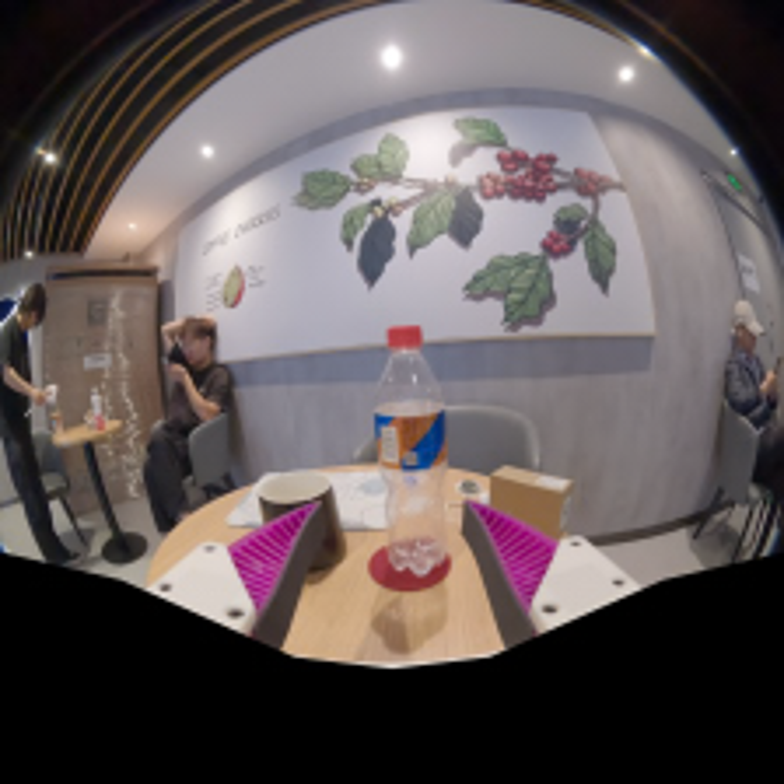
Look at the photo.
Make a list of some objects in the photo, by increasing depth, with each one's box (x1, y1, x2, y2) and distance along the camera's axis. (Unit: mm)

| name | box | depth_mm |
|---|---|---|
| small round wooden table | [147, 469, 504, 665] | 225 |
| clear plastic bottle | [374, 326, 448, 578] | 239 |
| red round coaster | [368, 546, 452, 592] | 286 |
| dark mug | [259, 472, 346, 570] | 303 |
| brown cardboard box | [490, 466, 574, 539] | 306 |
| white paper sheet | [228, 472, 385, 528] | 478 |
| coffee plant wall picture | [178, 108, 654, 357] | 1097 |
| gray chair | [354, 406, 542, 472] | 1101 |
| gray chair | [182, 413, 234, 511] | 1462 |

